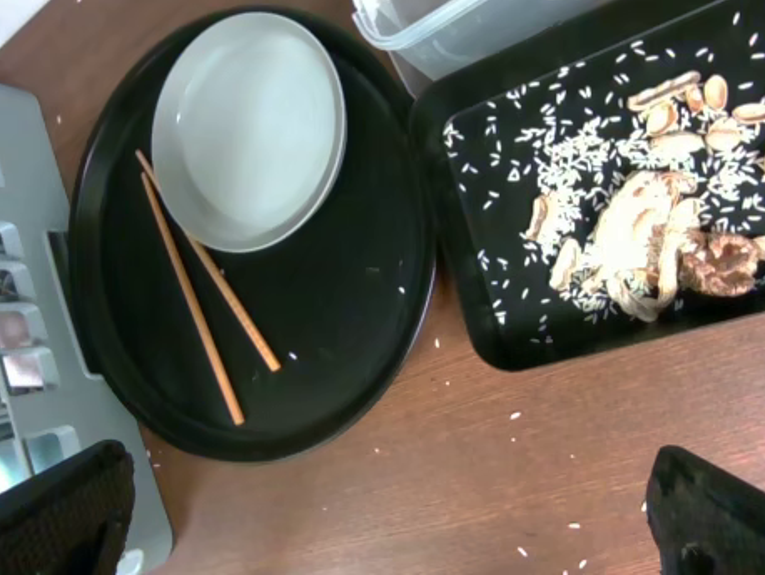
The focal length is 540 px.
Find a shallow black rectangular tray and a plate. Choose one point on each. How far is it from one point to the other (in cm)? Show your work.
Shallow black rectangular tray: at (677, 15), depth ≈ 32.0 cm
Plate: at (249, 112), depth ≈ 44.5 cm
Difference across the image ≈ 28.7 cm
Depth difference = 44.5 − 32.0 = 12.5 cm
Total distance = √(difference across the image² + depth difference²) = √(28.7² + 12.5²) = 31.3 cm
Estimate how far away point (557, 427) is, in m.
0.348
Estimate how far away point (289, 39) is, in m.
0.425
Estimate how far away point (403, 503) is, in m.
0.389
